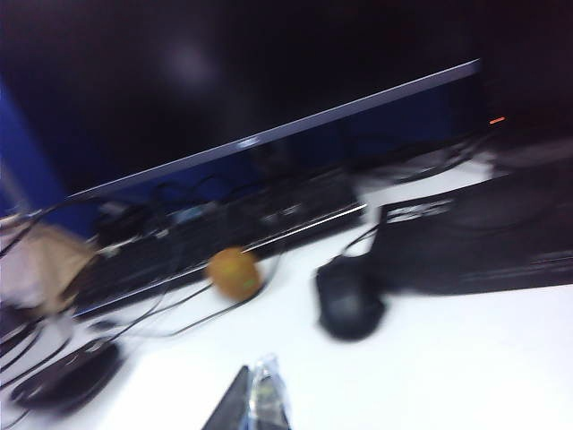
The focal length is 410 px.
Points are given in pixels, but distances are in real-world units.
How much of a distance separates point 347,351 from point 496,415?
0.123 meters

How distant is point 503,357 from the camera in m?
0.290

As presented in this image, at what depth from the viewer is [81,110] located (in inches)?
22.69

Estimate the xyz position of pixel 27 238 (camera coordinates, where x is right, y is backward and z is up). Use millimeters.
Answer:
(-378, -585, -36)

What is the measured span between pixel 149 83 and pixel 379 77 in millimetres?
303

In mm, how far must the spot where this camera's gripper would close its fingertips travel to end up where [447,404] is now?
230

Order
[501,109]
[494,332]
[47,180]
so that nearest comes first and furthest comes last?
[494,332], [501,109], [47,180]

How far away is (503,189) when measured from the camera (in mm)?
486

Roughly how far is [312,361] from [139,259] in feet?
1.149

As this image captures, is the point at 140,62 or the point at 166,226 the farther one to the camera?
the point at 166,226

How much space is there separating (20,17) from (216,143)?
0.296 meters

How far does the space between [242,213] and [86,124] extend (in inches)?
10.03

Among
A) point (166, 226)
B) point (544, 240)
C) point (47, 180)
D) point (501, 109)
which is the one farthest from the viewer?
point (47, 180)

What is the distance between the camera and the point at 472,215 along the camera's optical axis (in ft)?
1.515

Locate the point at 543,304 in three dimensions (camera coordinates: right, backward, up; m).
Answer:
(0.197, -0.321, -0.071)

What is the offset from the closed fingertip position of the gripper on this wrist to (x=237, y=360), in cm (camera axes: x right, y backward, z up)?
(-4.2, -29.1, -10.2)

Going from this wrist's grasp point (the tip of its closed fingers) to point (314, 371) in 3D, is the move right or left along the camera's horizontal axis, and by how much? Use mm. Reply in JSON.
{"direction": "right", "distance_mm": 28}

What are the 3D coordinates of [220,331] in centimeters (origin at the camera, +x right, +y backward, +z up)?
(-7.6, -43.8, -12.7)

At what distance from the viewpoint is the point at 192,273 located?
0.547 metres

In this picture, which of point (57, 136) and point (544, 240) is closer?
point (544, 240)

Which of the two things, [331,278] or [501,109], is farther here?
[501,109]

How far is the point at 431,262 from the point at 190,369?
0.260m

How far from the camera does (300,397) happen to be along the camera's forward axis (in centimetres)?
32.2

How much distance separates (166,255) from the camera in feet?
1.891

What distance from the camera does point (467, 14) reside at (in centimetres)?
47.3

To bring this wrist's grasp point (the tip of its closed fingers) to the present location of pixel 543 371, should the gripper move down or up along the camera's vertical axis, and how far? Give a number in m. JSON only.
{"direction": "down", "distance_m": 0.067}

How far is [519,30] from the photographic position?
0.467 metres
